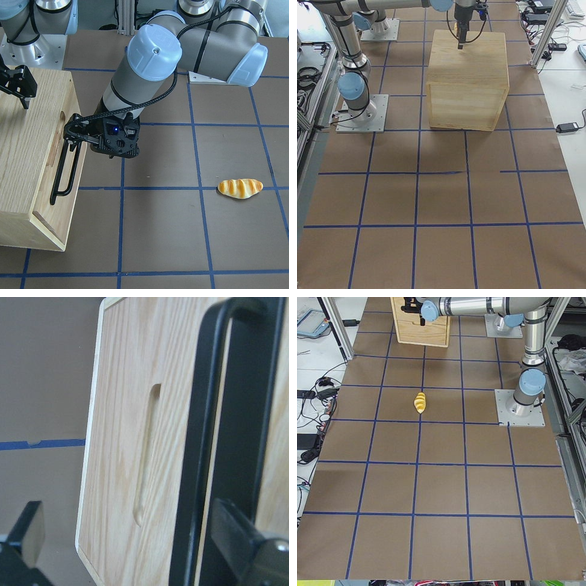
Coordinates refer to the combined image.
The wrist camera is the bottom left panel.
Q: 30 centimetres forward along the gripper axis — would that still leave it short of the drawer at (118,448)? (yes/no)
A: No.
